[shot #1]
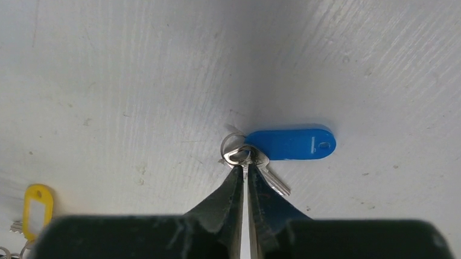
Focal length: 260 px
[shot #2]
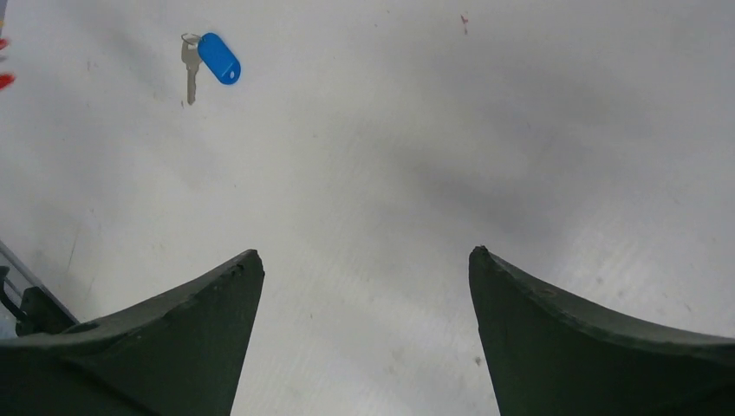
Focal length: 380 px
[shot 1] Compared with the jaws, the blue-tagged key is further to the right in the image.
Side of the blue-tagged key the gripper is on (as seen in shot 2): right
